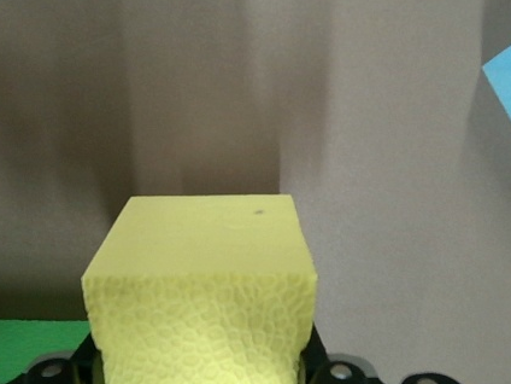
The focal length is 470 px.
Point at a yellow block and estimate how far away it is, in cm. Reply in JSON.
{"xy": [200, 284], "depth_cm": 12.0}
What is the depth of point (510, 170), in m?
0.194
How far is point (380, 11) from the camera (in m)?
0.172
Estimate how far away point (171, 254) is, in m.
0.130
